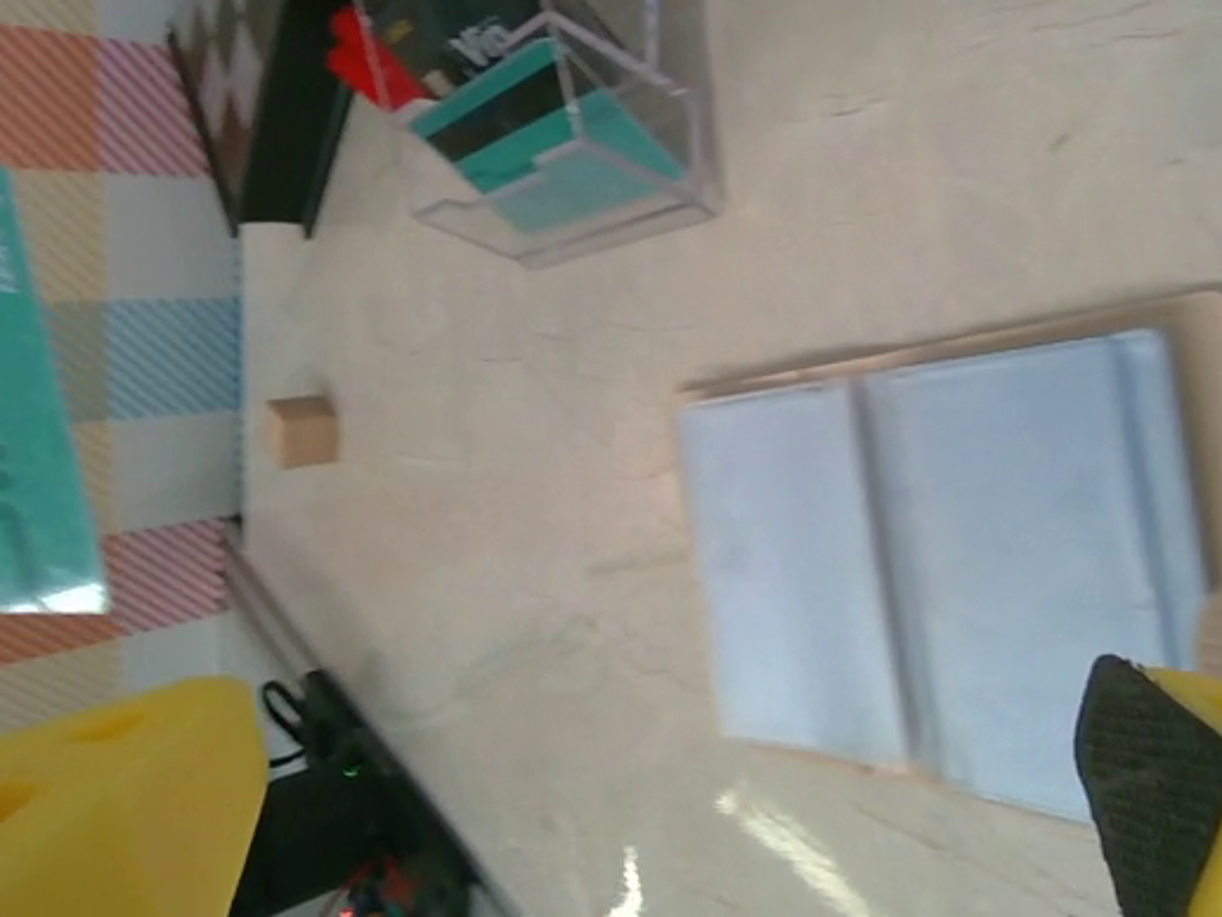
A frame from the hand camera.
Q: How far away does the small wooden block at column 301, row 421 sit from the point where this was shot? Measure in inches. A rough figure will do.
A: 20 inches
